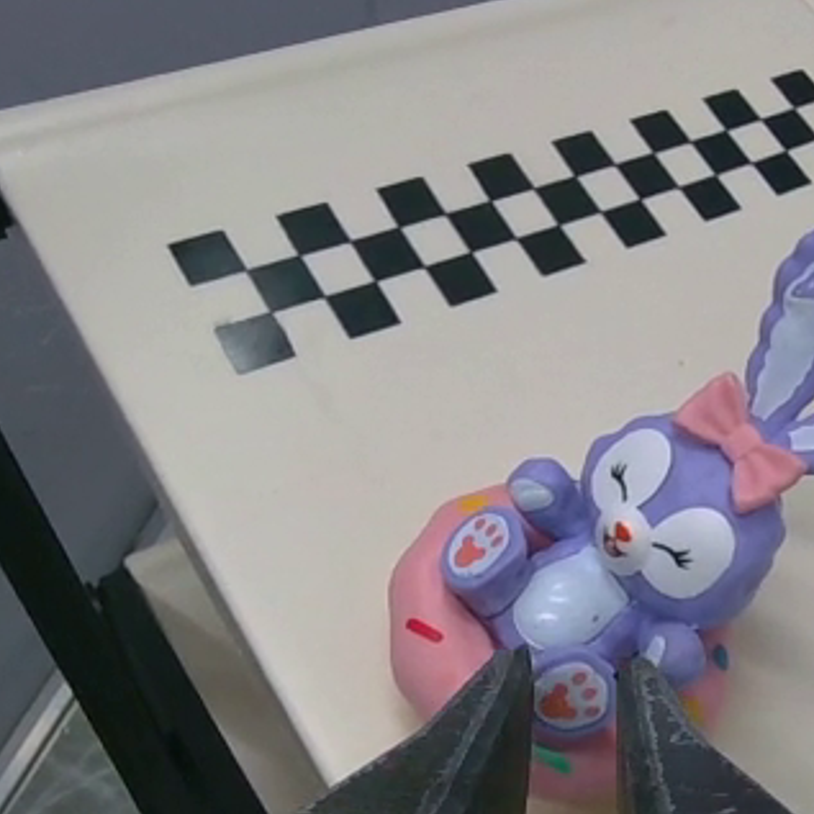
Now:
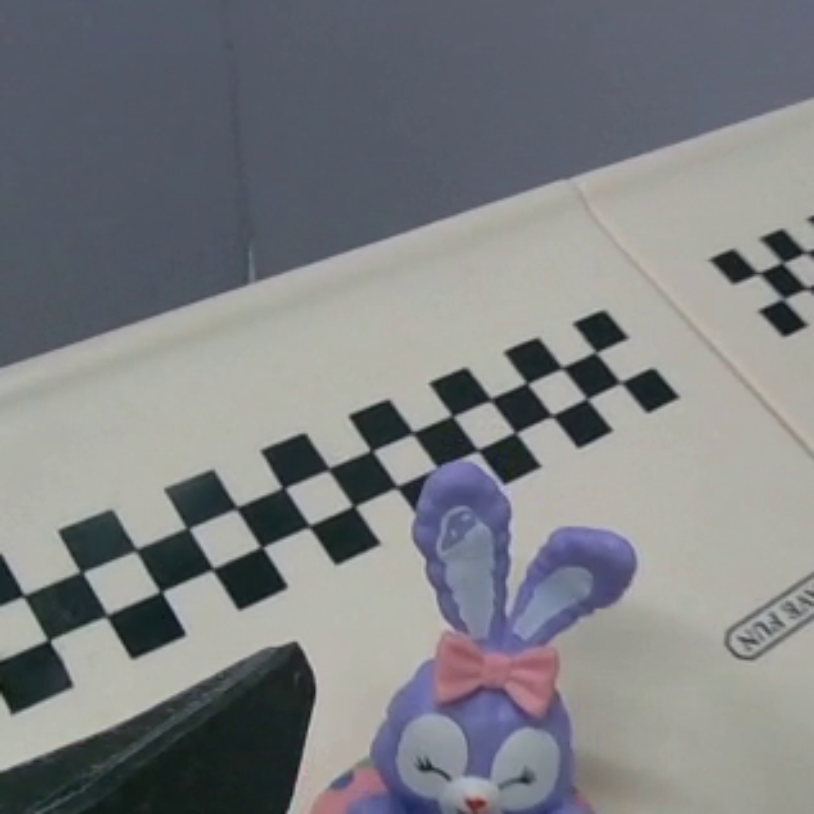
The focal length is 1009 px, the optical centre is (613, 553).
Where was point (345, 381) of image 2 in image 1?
[546, 110]
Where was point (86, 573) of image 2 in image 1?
[303, 257]
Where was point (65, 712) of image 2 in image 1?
[289, 379]
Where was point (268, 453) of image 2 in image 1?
[474, 167]
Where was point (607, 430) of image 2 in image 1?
[806, 181]
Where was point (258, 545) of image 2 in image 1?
[467, 250]
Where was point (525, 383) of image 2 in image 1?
[724, 130]
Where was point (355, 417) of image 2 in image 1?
[558, 143]
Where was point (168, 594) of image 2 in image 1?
[382, 284]
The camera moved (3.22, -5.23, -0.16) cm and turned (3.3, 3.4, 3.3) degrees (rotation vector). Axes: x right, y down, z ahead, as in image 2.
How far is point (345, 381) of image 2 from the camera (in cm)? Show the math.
Same point in image 1: (546, 110)
Lens distortion: small
Without the rotation = (546, 110) rotated by (-3.3, -3.4, -3.3) degrees = (464, 181)
Disparity in y = 181 − 381 = -200 px
Pixels from centre = 181 − 553 = -372 px
Depth = (focal length × move down − pixels from centre × move ahead) / disparity = (1009 × (-5.23) − (-372) × (-0.16)) / (-200) = (-5277.07 − 59.52) / (-200) = -5336.59 / (-200) = 26.7 cm
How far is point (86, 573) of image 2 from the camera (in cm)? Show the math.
Same point in image 1: (303, 257)
Lens distortion: small
Without the rotation = (303, 257) rotated by (-3.3, -3.4, -3.3) degrees = (226, 334)
Disparity in y = 334 − 573 = -239 px
Pixels from centre = 334 − 553 = -219 px
Depth = (focal length × move down − pixels from centre × move ahead) / disparity = (1009 × (-5.23) − (-219) × (-0.16)) / (-239) = (-5277.07 − 35.04) / (-239) = -5312.11 / (-239) = 22.2 cm
